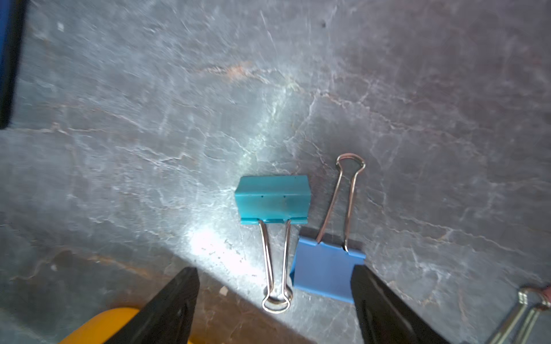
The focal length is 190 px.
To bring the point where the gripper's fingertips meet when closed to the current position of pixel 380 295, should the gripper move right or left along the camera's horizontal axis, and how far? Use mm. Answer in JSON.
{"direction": "right", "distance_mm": 42}

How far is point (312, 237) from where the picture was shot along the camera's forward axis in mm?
154

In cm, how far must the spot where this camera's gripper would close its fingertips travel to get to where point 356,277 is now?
4.0

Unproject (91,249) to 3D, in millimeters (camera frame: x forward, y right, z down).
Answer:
(163, -152, 63)

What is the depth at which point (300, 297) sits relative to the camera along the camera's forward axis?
157mm

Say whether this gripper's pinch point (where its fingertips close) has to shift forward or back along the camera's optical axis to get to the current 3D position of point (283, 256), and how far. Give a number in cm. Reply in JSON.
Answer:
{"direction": "forward", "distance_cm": 6.1}

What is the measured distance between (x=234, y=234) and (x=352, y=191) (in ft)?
0.322

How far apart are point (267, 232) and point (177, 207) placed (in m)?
0.076

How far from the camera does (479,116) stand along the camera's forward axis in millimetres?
143

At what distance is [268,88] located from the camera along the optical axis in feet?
0.489

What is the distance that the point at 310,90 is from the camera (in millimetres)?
148

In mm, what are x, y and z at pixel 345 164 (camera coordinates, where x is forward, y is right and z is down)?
(149, 57, -3)

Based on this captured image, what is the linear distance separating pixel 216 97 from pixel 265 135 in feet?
0.155

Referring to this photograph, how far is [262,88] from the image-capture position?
0.490 ft

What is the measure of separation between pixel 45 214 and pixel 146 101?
126 millimetres

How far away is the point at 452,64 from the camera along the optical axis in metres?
0.142

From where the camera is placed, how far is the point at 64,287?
165 millimetres

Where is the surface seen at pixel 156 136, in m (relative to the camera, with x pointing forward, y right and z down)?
(0.155, -0.093, -0.025)

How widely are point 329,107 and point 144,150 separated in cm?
15.0

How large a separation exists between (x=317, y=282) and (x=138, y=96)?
0.190 meters

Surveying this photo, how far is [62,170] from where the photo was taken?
160mm

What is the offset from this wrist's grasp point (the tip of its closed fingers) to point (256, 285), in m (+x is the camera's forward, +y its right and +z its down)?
(0.063, -0.013, 0.038)
